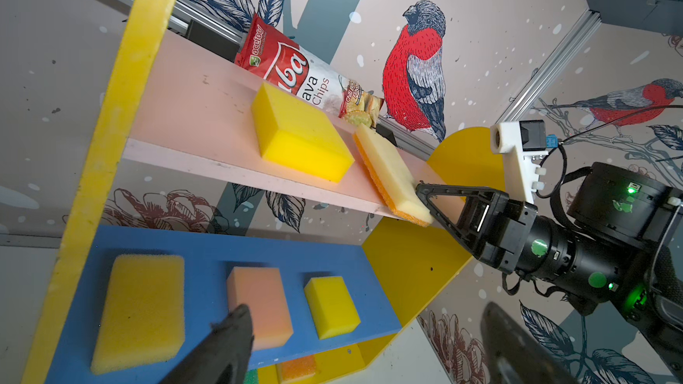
Comparing closeness to the camera, which of these claims is a mistake: the small yellow block at pixel (337, 319) is nearer or the coarse yellow sponge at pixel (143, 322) is nearer?
Options: the small yellow block is nearer | the coarse yellow sponge is nearer
=> the small yellow block is nearer
Suppose a fan blew on the coarse yellow sponge from the side that faces the centre of the picture. Which way would it get pushed, left or right?
Options: right | left
=> left
If a sensor reports each object's distance from the lens in meters, which reading would be higher, the coarse yellow sponge or the small yellow block at pixel (337, 319)?
Options: the coarse yellow sponge | the small yellow block
=> the small yellow block
Suppose a caption reads 'the coarse yellow sponge appears on the right side of the small yellow block at pixel (337, 319)'. Is the caption correct?
Options: no | yes
=> no
